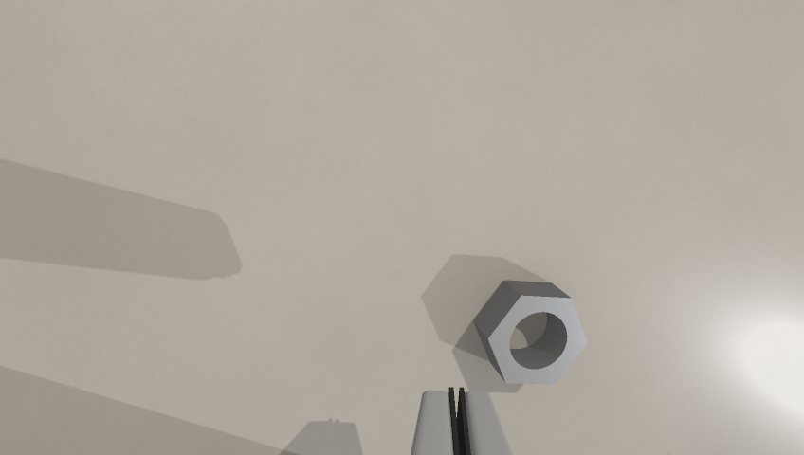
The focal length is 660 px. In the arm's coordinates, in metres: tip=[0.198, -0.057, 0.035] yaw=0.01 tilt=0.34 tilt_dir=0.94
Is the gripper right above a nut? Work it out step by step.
Nut: pixel (546, 348)
Going straight down, the gripper lands at: (411, 332)
Error right in the image ≈ 0.029 m
Error up in the image ≈ -0.004 m
Image right, in the arm's axes = (cos(yaw), sin(yaw)) = (cos(0.01), sin(0.01)) = (1.000, 0.010)
Image up, in the arm's axes = (-sin(yaw), cos(yaw)) = (-0.010, 1.000)
Move = error right × image right + error up × image up = 0.029 × (1.000, 0.010) + (-0.004) × (-0.010, 1.000) = (0.029, -0.004) m
Target = tip + move = (0.198, -0.057) + (0.029, -0.004) = (0.227, -0.061) m
Length of the move = √(0.029² + (-0.004)²) = 0.029 m
Lined up (within 0.02 m)? 0.029 ≥ 0.02, so no
